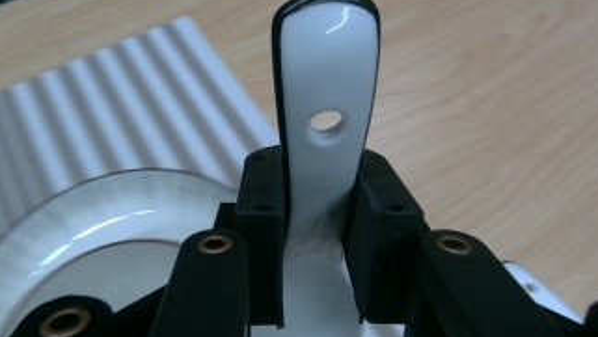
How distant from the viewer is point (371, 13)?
0.247ft

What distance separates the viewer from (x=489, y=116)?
31.3 centimetres

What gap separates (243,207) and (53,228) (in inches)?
7.83

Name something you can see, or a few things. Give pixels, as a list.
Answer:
- white spoon [325, 131]

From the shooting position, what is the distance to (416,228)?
0.261ft

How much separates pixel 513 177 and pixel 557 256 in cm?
5.7

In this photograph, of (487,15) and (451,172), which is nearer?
(451,172)

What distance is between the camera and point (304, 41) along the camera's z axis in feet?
0.248

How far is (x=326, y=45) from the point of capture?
0.076 m

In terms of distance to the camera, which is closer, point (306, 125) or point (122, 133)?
point (306, 125)

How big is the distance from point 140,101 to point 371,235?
0.263m

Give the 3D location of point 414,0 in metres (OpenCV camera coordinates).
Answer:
(0.103, -0.151, 0.369)

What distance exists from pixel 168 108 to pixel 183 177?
0.283ft

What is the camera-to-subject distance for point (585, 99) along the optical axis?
0.326 meters

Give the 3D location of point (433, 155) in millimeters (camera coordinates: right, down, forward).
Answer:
(95, -9, 294)

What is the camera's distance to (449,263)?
70 millimetres

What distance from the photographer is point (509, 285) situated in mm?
64

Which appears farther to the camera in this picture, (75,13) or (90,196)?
(75,13)
